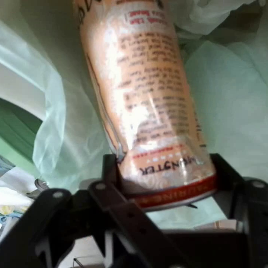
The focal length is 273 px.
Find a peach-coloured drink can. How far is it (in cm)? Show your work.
Pixel: (149, 93)
Opposite edges: (100, 110), (188, 85)
Apparent span = sqrt((188 - 100)**2 + (110 - 85)**2) = 91 px
Real span ~ 5.0 cm
Depth = focal length * real span / apparent span = 273 * 5.0 / 91 = 15.0 cm
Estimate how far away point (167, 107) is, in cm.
13.8
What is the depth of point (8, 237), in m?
0.09
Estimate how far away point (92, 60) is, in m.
0.15
